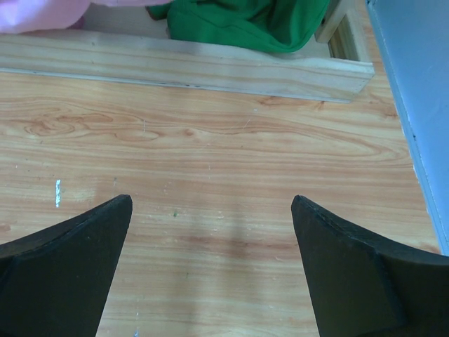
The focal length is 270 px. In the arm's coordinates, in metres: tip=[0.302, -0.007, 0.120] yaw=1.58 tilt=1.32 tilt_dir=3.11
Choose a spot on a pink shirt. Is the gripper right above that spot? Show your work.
Pink shirt: at (21, 15)
Spot straight below the gripper: (197, 241)
Offset right in the picture ≈ -0.149 m
Offset up in the picture ≈ 0.149 m
Picture right, in the arm's axes = (cos(yaw), sin(yaw)) = (cos(1.58), sin(1.58)) = (-0.009, 1.000)
Picture up, in the arm's axes = (-sin(yaw), cos(yaw)) = (-1.000, -0.009)
Move = offset right * picture right + offset up * picture up = -0.149 * (-0.009, 1.000) + 0.149 * (-1.000, -0.009) = (-0.148, -0.150) m
New position = tip + move = (0.302, -0.007) + (-0.148, -0.150) = (0.154, -0.157) m
Length of the move = sqrt((-0.148)^2 + (-0.150)^2) = 0.211 m
Lined up (within 0.02 m)? 0.211 >= 0.02, so no
